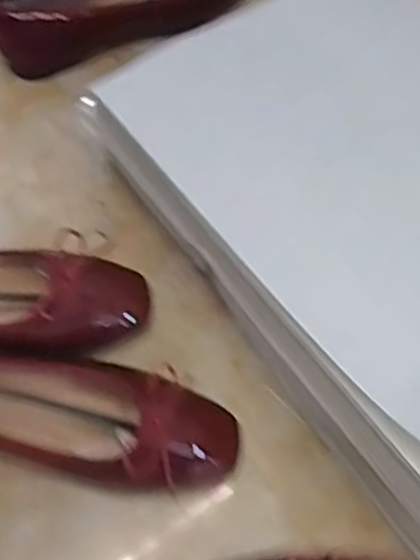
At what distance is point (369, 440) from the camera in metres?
0.384

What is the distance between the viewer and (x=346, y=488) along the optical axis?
0.435m

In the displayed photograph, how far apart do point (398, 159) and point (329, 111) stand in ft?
0.204

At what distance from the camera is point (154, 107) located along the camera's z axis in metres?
0.467

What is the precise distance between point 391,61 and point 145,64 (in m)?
0.170

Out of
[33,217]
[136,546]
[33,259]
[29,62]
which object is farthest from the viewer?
[29,62]

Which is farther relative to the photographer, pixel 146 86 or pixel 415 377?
pixel 415 377

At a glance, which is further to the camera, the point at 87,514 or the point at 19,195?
the point at 19,195

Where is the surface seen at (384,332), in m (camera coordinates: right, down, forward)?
(0.127, 0.038, 0.511)

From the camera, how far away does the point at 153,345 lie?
462mm

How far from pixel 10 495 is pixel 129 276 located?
160 mm

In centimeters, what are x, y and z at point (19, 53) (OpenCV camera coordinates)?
(-16.1, -19.1, 54.2)

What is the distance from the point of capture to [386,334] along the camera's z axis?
51.1 centimetres

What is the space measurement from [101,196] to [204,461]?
0.217 m

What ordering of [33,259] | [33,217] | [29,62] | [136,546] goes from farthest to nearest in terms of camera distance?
[29,62] → [33,217] → [33,259] → [136,546]

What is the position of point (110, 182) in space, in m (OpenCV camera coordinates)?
(-0.079, -0.076, 0.515)

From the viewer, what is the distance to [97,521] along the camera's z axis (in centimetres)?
40.8

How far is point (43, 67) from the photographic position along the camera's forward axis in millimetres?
560

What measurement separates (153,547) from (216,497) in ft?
0.157

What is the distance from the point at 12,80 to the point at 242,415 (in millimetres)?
346

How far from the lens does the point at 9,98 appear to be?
55.7 centimetres

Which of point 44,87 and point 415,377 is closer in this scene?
point 415,377

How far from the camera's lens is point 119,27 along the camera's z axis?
1.858 feet
